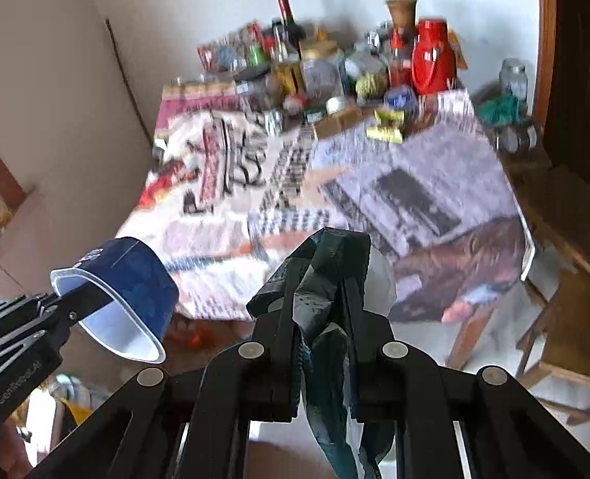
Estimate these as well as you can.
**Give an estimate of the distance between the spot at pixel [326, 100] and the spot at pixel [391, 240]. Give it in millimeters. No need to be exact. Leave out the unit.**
447

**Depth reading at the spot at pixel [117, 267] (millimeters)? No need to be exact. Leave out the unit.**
177

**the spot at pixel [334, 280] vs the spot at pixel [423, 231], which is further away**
spot at pixel [423, 231]

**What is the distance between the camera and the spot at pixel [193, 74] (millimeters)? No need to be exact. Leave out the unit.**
1013

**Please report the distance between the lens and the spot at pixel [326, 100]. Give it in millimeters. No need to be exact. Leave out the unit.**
723

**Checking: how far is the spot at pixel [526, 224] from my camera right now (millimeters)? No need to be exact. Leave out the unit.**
370

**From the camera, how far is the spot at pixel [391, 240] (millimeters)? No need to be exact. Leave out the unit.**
435

